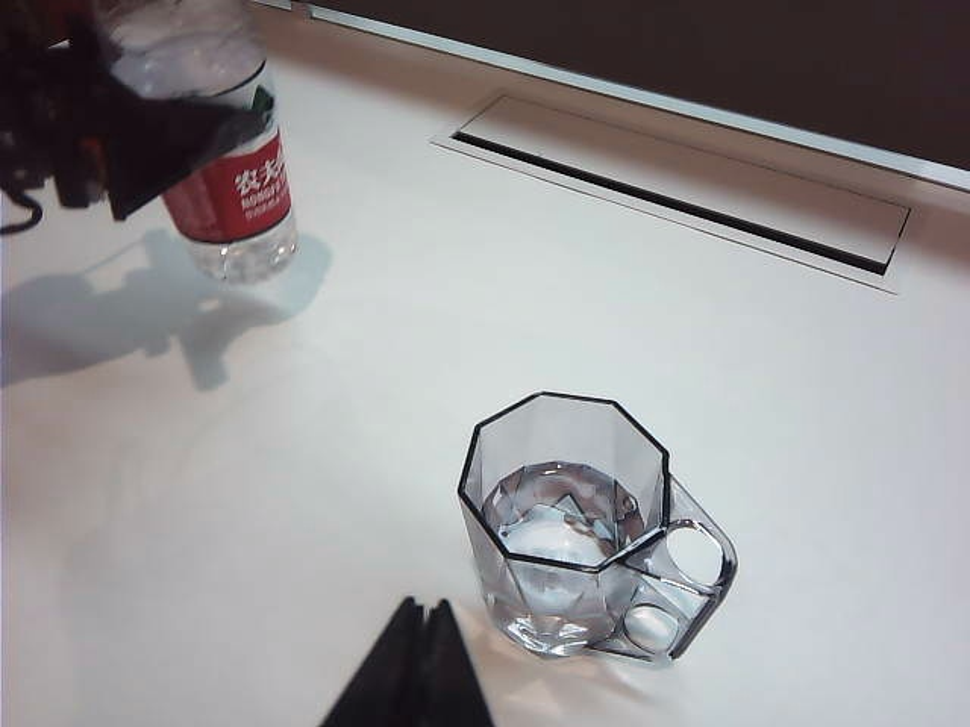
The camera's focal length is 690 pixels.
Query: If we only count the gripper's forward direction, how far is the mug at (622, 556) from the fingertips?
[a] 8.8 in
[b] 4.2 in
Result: b
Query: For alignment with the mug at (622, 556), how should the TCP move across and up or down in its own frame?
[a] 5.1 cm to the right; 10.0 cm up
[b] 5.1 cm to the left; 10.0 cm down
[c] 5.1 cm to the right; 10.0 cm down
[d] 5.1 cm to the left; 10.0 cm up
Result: c
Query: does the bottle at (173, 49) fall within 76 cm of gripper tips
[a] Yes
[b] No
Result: a
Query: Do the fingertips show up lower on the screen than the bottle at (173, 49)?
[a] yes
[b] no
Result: a
